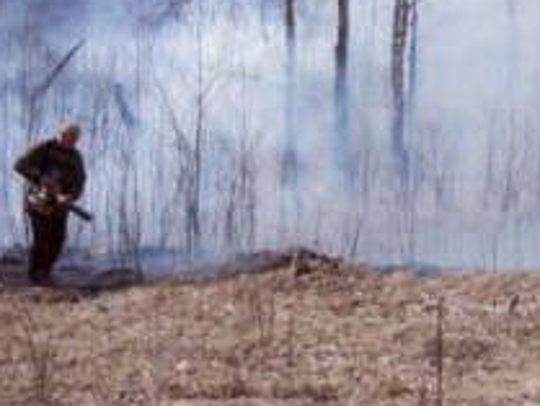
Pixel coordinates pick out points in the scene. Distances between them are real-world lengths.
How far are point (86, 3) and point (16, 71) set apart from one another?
17.2 ft

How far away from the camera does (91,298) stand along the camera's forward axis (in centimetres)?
1026

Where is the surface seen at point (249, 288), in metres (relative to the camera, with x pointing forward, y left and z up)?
(9.83, 0.18, -0.82)

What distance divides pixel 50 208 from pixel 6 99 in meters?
6.94

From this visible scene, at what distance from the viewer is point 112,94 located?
16381mm

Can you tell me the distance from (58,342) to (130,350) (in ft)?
2.26

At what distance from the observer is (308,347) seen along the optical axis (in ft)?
25.9

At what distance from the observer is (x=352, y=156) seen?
1568 centimetres

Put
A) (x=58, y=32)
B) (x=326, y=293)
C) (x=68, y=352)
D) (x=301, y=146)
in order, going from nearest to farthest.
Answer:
(x=68, y=352), (x=326, y=293), (x=301, y=146), (x=58, y=32)

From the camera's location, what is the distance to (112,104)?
16360 millimetres

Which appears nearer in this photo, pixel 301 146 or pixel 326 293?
pixel 326 293

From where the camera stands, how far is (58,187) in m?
10.5

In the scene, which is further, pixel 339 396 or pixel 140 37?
pixel 140 37

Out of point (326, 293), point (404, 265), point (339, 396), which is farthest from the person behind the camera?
point (404, 265)

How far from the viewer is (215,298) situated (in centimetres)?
965

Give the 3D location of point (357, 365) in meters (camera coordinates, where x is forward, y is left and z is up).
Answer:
(7.31, -0.64, -1.19)

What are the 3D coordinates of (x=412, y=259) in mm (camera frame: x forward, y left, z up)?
(12547, -1786, -715)

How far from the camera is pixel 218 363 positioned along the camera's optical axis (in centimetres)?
756

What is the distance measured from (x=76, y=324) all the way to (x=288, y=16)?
7170 millimetres

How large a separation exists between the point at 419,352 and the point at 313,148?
29.0 feet

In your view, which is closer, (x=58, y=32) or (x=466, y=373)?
(x=466, y=373)

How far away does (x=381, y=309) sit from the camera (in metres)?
8.96

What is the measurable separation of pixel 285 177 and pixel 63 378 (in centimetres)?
817
